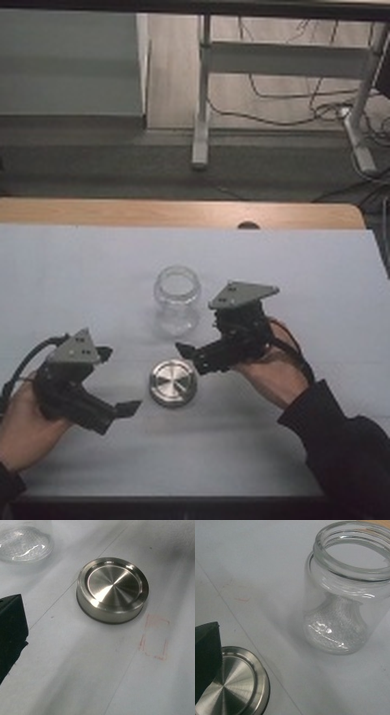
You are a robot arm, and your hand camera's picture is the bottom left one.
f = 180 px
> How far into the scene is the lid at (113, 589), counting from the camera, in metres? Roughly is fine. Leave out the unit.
0.17
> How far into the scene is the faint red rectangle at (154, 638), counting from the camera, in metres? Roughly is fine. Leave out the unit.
0.17
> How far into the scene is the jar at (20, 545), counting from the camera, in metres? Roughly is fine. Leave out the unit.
0.21
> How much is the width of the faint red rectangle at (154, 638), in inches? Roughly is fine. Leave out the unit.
1
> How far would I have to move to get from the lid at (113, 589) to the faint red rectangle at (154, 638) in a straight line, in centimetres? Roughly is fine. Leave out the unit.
6
